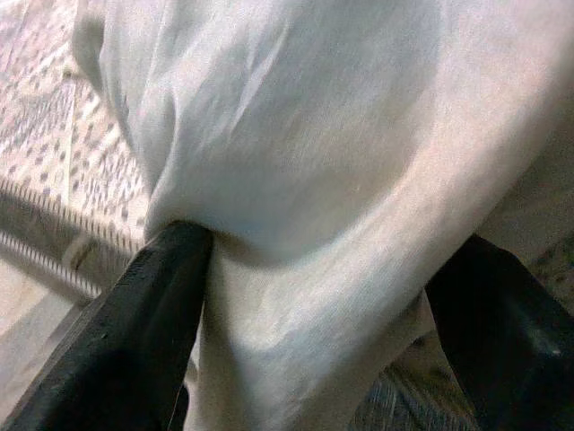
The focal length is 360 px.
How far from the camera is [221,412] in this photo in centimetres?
8.1

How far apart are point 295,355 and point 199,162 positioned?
0.139 feet

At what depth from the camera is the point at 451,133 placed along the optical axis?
62 millimetres

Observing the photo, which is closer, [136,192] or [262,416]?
[262,416]

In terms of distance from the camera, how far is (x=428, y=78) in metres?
0.066

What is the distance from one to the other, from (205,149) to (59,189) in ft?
0.825

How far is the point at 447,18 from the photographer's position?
65mm

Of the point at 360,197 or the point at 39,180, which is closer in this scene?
the point at 360,197

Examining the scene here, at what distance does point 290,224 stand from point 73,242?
0.762ft

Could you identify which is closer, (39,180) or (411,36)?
(411,36)

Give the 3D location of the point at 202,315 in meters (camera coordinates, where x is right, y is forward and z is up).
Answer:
(-0.020, 0.086, -0.024)

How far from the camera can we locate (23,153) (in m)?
0.309

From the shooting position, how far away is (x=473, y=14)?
63mm

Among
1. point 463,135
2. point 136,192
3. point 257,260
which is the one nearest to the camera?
point 463,135

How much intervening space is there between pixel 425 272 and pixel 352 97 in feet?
0.111

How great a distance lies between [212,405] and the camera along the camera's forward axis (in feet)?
0.276

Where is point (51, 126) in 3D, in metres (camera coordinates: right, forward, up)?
(-0.207, 0.321, 0.075)

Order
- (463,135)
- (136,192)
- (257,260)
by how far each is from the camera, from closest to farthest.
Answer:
(463,135), (257,260), (136,192)

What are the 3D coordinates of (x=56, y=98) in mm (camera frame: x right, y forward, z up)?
(-217, 345, 107)

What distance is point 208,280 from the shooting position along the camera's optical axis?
0.087 m

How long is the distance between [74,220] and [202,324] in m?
0.210

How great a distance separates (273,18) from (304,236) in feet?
0.135

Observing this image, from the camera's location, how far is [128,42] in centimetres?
11.2
